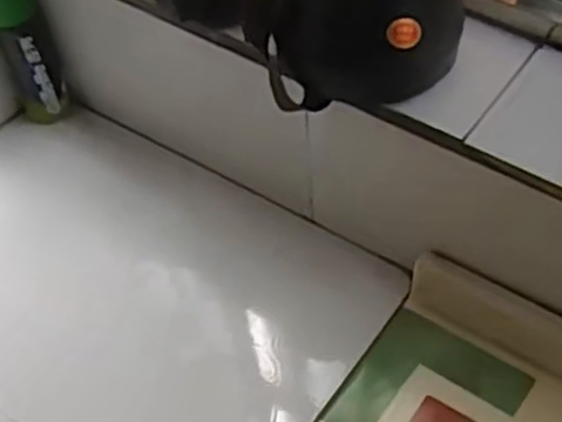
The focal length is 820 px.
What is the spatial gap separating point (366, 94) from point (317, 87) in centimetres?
2.8

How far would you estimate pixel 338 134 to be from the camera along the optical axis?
0.549 metres

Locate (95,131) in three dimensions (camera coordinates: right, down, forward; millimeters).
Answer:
(-142, -61, 662)

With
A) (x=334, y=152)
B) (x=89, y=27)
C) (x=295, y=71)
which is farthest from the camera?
(x=89, y=27)

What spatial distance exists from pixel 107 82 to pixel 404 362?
31.8cm

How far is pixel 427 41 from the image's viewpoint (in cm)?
45.0

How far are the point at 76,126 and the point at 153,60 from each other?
88mm

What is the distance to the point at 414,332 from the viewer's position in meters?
0.509

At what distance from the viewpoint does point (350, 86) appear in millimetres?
450

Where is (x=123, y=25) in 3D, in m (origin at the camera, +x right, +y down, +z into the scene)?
(-0.111, -0.132, 0.617)

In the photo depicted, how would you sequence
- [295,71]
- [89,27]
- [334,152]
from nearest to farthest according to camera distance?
[295,71], [334,152], [89,27]

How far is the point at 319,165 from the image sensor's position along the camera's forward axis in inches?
21.78

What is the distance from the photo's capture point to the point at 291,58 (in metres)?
0.468

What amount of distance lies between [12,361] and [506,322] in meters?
0.333

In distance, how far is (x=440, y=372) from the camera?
1.604ft

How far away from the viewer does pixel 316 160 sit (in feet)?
1.807

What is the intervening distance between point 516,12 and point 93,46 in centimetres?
31.1

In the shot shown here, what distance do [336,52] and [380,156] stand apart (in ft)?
0.381

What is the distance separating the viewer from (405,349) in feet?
1.643

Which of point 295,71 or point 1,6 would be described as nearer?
point 295,71

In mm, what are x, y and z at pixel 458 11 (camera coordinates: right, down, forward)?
(99, -110, 458)

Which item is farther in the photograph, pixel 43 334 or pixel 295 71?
pixel 43 334
